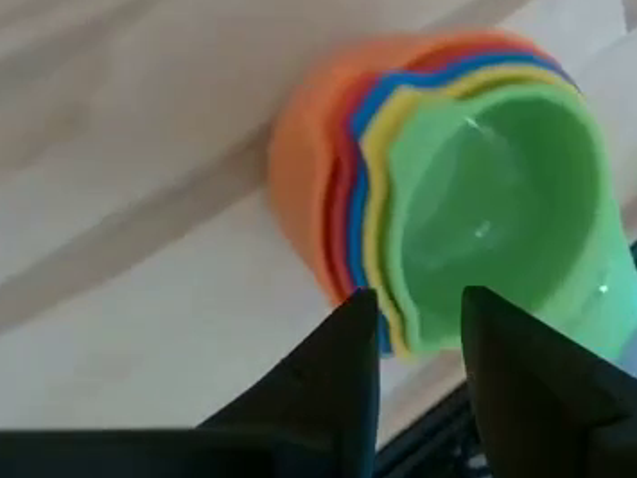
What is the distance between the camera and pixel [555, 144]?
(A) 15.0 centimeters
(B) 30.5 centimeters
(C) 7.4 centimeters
A
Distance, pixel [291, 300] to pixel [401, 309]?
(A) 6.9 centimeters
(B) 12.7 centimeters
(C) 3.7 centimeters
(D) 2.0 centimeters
A
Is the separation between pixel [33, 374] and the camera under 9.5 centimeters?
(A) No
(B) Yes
A
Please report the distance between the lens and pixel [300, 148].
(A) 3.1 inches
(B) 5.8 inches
B
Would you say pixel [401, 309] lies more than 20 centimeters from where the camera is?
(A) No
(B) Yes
A
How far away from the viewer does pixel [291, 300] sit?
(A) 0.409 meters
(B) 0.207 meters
B
